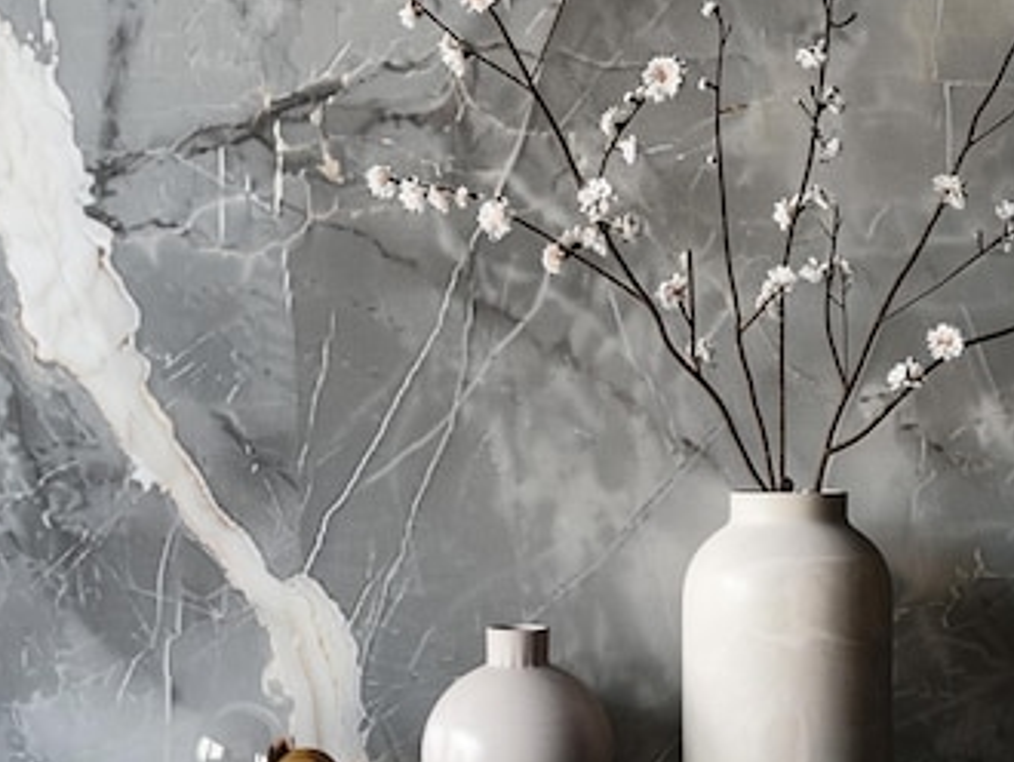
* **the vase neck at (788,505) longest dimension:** 8 cm.
